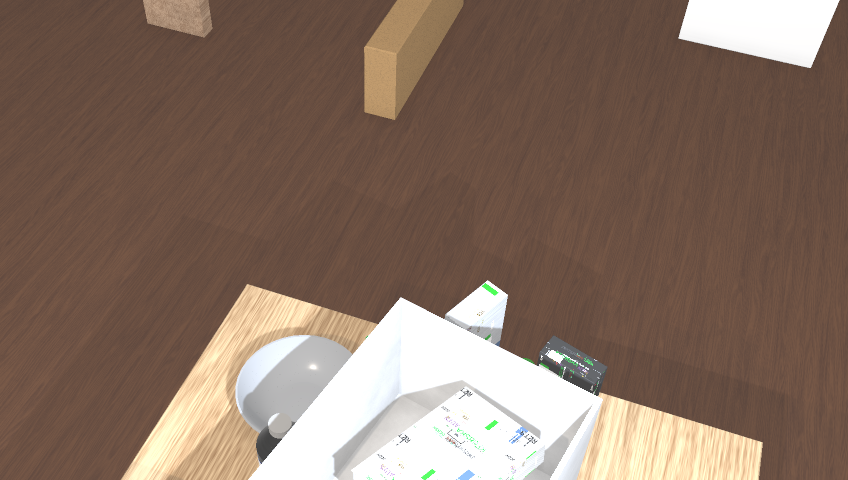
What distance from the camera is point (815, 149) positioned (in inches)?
119.22

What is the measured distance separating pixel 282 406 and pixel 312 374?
0.229ft

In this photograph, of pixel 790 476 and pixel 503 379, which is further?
pixel 790 476

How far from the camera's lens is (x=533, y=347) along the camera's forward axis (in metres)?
2.42

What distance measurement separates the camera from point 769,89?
10.647ft

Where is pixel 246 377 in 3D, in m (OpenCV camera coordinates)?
(-0.264, 0.204, 1.361)

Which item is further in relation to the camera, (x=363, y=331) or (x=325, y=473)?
(x=363, y=331)

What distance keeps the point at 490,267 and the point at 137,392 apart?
100.7 cm

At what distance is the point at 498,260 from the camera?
2.63m

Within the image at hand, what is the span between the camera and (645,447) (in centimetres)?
135.3

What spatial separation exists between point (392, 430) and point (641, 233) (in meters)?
1.57

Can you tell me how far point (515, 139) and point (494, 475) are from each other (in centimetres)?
200.2

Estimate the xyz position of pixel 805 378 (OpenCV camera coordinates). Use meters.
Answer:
(0.995, 0.361, 2.388)

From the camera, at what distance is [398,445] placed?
114.5 centimetres

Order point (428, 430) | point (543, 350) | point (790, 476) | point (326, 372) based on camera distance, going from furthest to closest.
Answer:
1. point (790, 476)
2. point (326, 372)
3. point (543, 350)
4. point (428, 430)

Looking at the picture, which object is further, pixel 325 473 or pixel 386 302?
pixel 386 302

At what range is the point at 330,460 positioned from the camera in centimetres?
124.9

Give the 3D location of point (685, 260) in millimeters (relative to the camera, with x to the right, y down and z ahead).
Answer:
(760, 60, 2659)

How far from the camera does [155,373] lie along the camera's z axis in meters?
2.31

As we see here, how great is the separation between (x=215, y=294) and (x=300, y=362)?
1.15 meters

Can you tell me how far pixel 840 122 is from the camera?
313.3cm

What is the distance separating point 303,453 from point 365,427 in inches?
7.35

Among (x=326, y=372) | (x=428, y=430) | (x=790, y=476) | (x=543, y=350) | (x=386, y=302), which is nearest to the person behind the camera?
(x=428, y=430)
